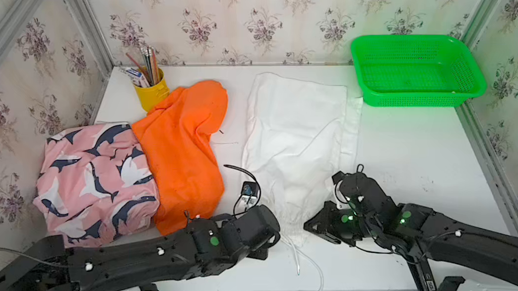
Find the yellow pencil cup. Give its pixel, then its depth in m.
(150, 96), 1.054 m
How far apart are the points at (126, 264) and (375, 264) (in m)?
0.577
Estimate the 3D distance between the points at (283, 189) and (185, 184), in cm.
24.9
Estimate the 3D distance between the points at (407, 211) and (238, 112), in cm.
59.7
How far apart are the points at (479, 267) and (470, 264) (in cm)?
1.3
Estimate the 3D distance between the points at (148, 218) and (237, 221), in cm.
33.3
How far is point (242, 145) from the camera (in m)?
1.014
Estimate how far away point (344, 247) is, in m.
0.853
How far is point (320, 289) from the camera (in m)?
0.791
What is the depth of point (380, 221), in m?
0.637
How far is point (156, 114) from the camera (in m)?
1.029
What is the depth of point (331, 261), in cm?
82.9
